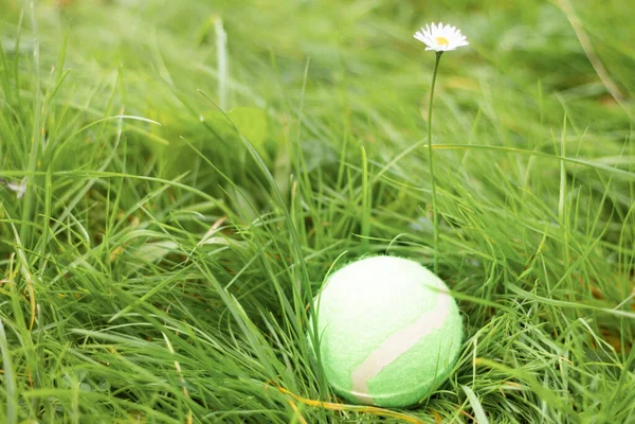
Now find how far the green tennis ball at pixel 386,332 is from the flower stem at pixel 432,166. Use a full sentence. The segment joining the flower stem at pixel 432,166 and the green tennis ball at pixel 386,332 has a length of 7.6 centimetres.
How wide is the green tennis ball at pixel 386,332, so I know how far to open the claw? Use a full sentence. The green tennis ball at pixel 386,332 is approximately 6.7 centimetres in width.
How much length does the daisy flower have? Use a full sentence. Measured end to end, the daisy flower is approximately 2.3 centimetres.
